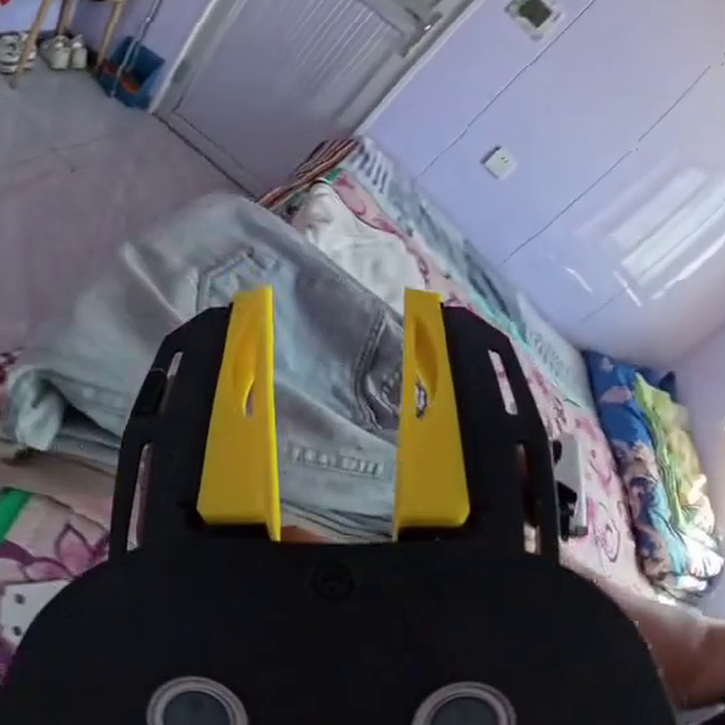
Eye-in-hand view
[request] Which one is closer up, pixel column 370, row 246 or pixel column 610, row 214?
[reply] pixel column 370, row 246
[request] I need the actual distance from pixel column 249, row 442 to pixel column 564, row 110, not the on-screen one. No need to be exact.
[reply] ~1629 millimetres
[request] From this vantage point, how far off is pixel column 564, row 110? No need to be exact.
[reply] ~1108 millimetres
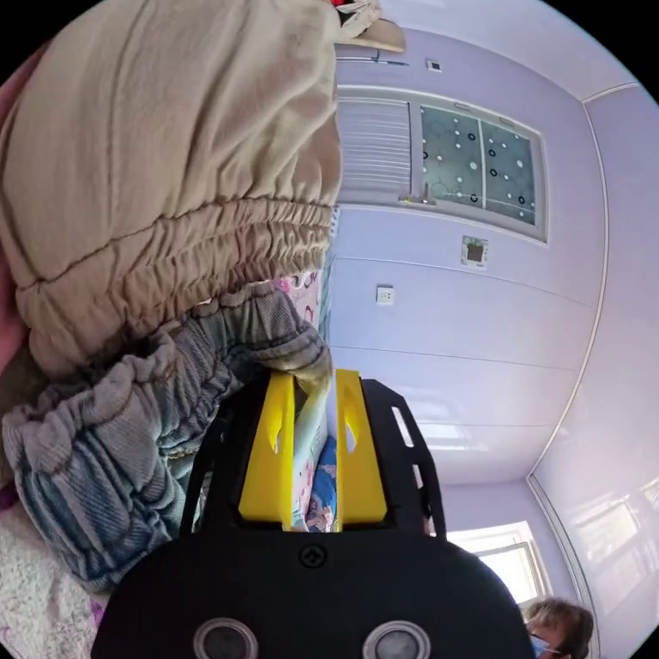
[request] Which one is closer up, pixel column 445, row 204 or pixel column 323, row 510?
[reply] pixel column 323, row 510
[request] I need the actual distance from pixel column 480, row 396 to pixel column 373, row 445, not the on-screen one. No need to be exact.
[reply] ~1845 millimetres
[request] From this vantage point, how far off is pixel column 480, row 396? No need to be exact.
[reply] ~1511 millimetres
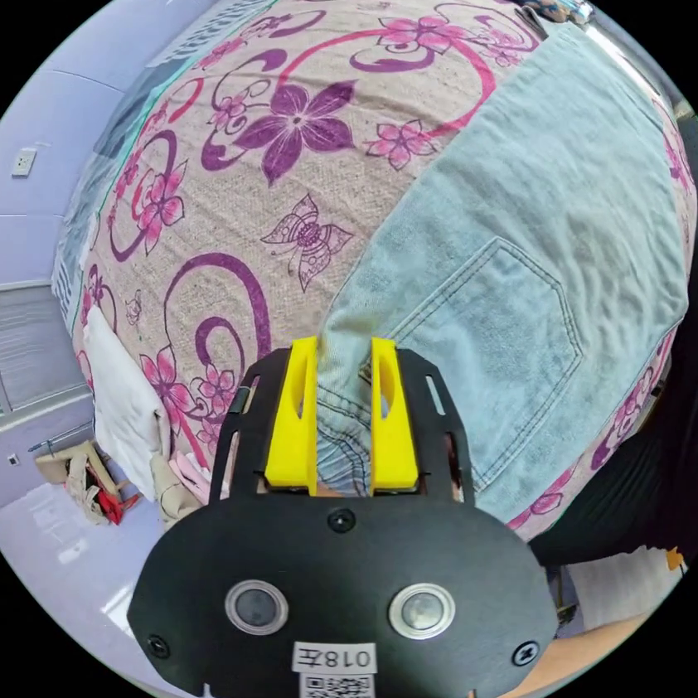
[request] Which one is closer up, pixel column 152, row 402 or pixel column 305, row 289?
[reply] pixel column 305, row 289
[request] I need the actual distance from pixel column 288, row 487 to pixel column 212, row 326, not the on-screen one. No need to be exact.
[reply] ~242 millimetres
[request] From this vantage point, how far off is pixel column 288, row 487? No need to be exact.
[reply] ~62 millimetres
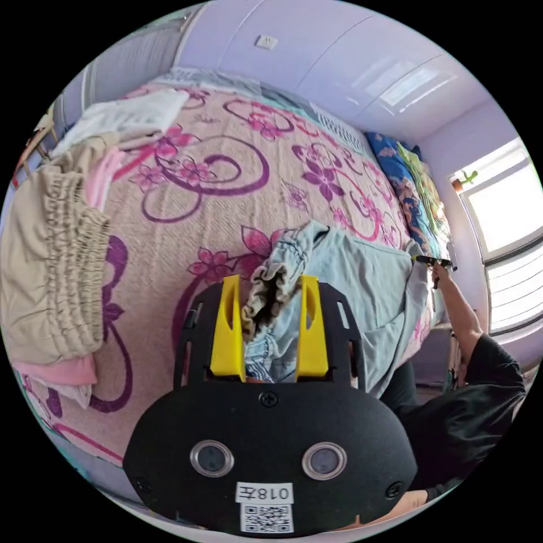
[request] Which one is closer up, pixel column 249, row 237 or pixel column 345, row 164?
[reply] pixel column 249, row 237
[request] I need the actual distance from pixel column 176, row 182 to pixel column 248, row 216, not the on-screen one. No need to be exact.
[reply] ~138 millimetres
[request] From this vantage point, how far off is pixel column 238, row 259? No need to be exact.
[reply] ~219 millimetres
